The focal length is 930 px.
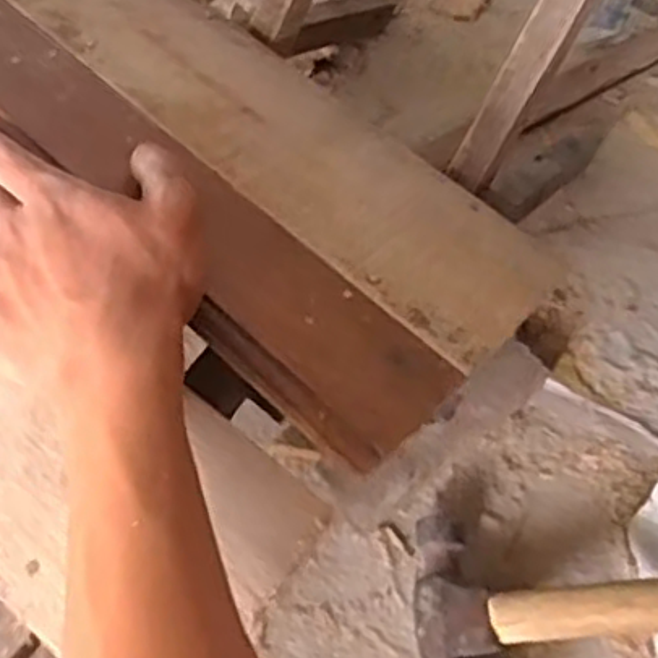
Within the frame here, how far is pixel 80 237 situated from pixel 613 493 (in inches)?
17.09

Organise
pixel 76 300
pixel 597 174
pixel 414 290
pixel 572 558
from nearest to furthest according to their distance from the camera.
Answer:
pixel 76 300, pixel 414 290, pixel 572 558, pixel 597 174

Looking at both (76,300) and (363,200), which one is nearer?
(76,300)

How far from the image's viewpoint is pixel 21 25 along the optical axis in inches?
19.39

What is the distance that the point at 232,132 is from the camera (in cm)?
50.3

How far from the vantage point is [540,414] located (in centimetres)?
68.3

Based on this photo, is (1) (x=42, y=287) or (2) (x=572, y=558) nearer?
(1) (x=42, y=287)

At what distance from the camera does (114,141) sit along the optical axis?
44.8 cm

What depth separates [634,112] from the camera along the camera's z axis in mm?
794

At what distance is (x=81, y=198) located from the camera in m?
0.393

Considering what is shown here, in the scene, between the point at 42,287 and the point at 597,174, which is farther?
the point at 597,174

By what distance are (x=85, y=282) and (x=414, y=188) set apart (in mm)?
231

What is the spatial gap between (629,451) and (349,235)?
30.8 centimetres

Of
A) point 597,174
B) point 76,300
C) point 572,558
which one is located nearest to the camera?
point 76,300

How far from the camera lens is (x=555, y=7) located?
20.19 inches

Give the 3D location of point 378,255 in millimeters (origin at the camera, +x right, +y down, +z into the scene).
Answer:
(24, -38, 477)

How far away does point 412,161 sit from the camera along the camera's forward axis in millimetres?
561

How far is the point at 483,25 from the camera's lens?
0.829m

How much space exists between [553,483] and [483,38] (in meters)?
0.395

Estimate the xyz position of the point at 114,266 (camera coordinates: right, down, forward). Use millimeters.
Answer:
(-87, -26, 371)

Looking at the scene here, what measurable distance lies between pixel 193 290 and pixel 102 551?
4.83 inches

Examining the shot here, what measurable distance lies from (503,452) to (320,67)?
0.350m

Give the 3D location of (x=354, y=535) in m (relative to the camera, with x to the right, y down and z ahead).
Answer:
(0.015, 0.133, 0.638)
